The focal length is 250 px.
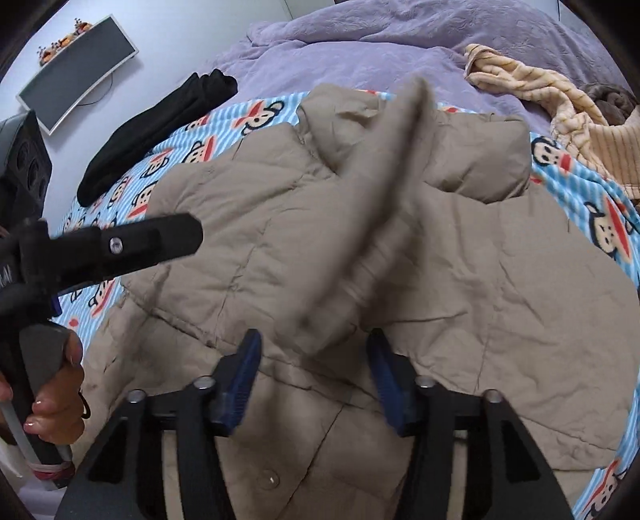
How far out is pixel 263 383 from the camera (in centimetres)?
14.2

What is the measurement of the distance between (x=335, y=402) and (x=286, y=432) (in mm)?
35

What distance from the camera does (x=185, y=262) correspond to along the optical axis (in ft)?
0.615

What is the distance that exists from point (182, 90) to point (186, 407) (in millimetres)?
712

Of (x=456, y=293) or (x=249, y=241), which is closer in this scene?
(x=456, y=293)

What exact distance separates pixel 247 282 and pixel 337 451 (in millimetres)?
124

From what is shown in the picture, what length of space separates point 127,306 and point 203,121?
1.113 ft

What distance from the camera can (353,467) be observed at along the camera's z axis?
0.355 feet

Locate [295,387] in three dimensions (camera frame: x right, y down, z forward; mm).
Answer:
(-11, 69, 136)

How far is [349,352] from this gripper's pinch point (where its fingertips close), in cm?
2.1

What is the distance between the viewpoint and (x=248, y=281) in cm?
16.6

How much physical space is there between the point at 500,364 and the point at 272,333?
0.483ft

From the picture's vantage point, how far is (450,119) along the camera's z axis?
17.0cm

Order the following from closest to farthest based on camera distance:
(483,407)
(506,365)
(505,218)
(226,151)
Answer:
(483,407) < (506,365) < (505,218) < (226,151)

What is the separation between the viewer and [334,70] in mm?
347

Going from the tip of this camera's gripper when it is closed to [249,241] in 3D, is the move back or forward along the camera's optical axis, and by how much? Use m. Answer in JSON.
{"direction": "forward", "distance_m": 0.050}

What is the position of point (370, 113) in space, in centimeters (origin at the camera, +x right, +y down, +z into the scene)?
(5.0, -14.2, 18.2)

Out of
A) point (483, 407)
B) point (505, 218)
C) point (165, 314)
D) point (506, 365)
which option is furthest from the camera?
point (165, 314)

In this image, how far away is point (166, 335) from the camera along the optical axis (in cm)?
17.8

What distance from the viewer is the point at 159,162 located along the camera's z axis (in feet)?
1.166

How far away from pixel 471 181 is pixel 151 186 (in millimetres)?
426

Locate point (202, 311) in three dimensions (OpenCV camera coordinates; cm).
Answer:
(-8.2, 2.8, 16.6)

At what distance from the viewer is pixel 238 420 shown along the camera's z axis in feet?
0.236

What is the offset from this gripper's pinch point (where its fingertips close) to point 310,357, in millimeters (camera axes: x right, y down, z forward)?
(-3, 12, 5)

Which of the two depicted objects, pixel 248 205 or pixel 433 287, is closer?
pixel 433 287

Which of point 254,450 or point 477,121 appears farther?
point 477,121

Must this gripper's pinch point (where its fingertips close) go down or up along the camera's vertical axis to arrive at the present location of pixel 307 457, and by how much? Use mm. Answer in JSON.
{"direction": "down", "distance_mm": 71}
